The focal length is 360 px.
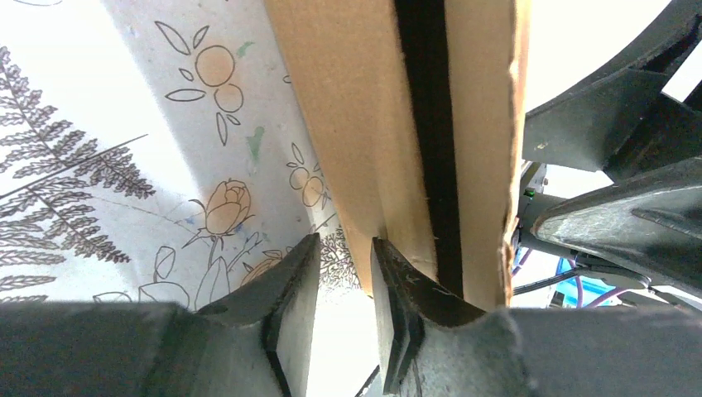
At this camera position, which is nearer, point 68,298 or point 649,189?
point 68,298

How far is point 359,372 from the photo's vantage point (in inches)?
8.34

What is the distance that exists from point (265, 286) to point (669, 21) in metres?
0.223

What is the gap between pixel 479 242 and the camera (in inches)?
4.40

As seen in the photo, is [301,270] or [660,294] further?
[660,294]

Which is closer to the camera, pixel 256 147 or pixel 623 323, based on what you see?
pixel 623 323

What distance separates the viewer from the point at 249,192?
0.123 meters

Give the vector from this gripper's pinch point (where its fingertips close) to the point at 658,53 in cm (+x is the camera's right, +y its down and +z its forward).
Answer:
(14.8, -9.0, 1.8)

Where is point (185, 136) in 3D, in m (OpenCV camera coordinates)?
(-0.048, -0.019, 0.101)

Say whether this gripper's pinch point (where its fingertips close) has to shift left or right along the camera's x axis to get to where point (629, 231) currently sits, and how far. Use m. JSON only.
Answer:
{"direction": "right", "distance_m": 0.114}

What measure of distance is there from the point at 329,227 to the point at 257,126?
6.0 cm

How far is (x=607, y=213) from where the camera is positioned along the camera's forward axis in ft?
0.447

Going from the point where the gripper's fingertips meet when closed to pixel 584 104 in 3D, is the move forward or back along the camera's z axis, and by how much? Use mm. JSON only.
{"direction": "forward", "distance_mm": 31}

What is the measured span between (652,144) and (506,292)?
142 millimetres

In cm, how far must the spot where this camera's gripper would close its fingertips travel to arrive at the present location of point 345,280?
3.7

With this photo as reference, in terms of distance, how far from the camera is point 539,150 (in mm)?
199

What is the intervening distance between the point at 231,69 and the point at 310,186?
55 millimetres

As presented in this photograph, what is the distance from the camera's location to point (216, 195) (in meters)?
0.113

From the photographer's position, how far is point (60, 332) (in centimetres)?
3.2

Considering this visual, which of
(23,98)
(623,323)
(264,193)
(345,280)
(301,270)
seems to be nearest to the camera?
(623,323)

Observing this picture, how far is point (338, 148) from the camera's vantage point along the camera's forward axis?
0.131 m

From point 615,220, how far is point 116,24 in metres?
0.175

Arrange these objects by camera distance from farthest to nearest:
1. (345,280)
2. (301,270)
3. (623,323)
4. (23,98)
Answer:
1. (345,280)
2. (301,270)
3. (23,98)
4. (623,323)

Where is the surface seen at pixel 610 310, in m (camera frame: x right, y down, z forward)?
(0.025, 0.010, 0.034)

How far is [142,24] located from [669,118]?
229 mm

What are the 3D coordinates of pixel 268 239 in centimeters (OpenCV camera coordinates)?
(-3.2, 1.4, 13.4)

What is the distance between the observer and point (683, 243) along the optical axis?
0.144 meters
